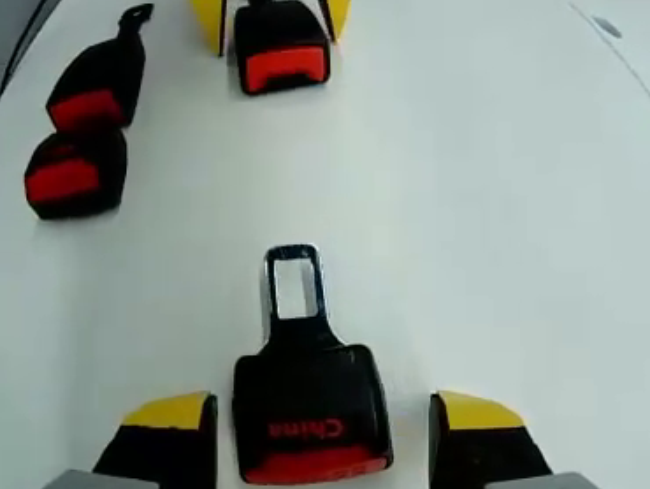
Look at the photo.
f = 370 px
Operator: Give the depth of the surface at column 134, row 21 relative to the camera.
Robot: 234 millimeters.
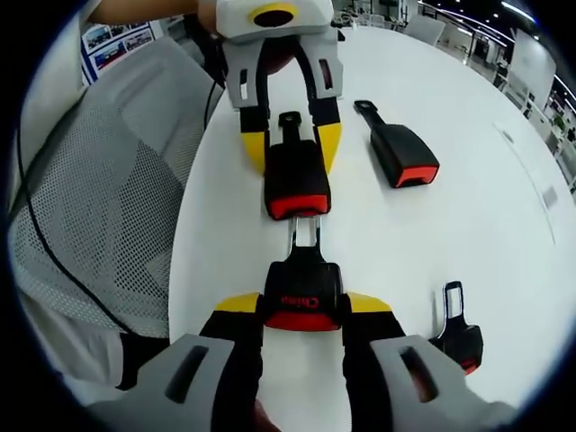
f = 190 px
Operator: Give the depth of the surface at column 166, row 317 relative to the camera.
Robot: 136 millimeters.
